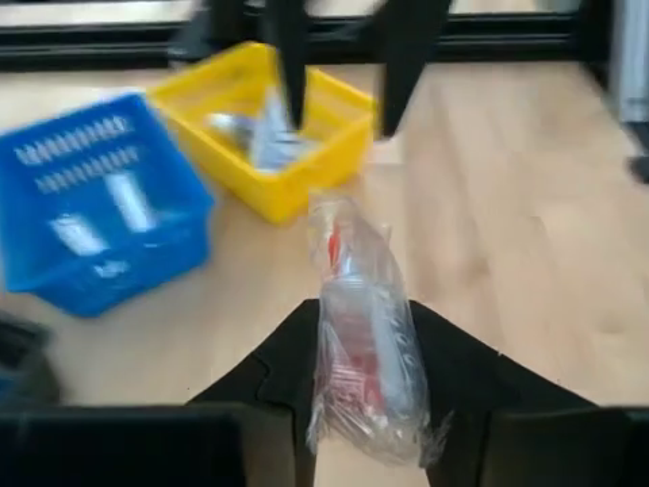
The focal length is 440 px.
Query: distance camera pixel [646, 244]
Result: 11.6 inches
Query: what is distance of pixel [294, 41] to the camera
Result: 4.7 inches
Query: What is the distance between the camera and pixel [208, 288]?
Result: 11.0 inches
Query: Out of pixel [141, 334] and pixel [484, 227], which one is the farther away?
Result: pixel [484, 227]
